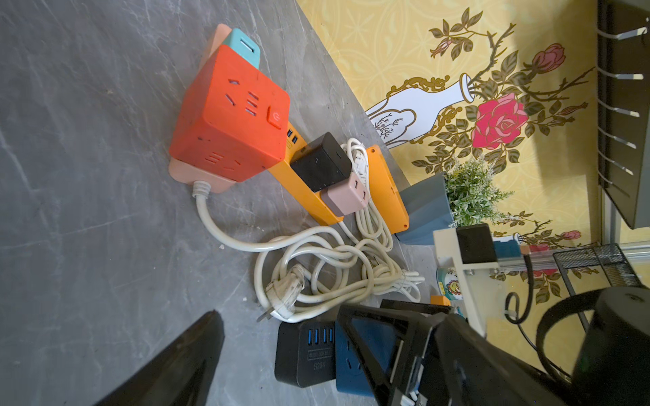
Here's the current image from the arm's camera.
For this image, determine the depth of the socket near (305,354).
205 mm, roughly.
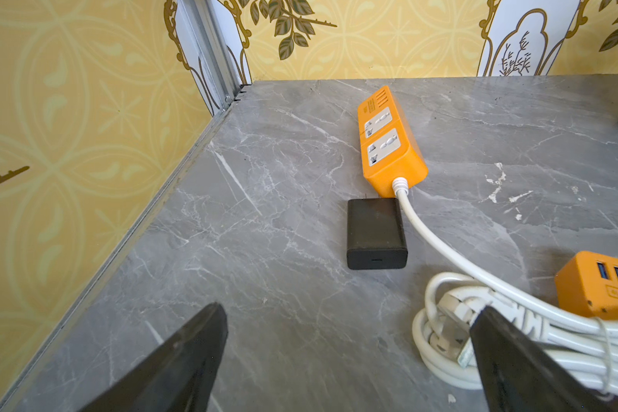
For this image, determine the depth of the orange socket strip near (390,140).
250 mm, roughly.
